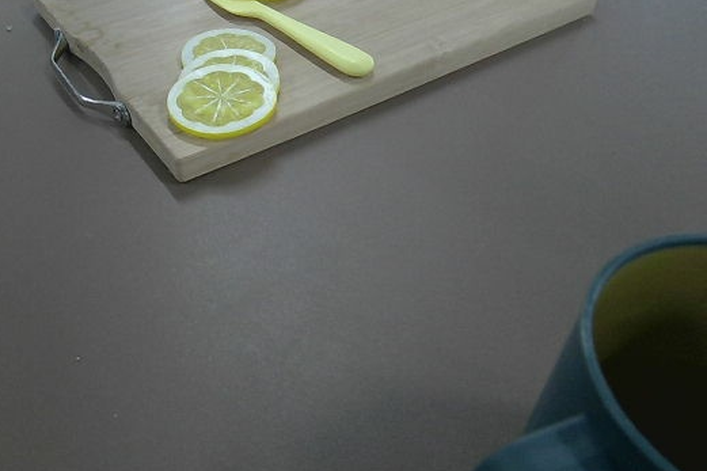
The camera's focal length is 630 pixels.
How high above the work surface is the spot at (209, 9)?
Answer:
Its height is 17 millimeters.
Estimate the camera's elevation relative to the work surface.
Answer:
It's 219 millimeters up.
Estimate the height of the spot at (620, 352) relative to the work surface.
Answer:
It's 52 millimeters up.
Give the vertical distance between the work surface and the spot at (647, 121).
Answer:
Its height is 0 millimeters.
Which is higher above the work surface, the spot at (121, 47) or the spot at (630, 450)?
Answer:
It's the spot at (630, 450).
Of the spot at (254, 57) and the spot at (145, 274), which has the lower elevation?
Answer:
It's the spot at (145, 274).
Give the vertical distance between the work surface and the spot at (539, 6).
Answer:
Its height is 16 millimeters.
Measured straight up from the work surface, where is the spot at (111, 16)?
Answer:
Its height is 17 millimeters.
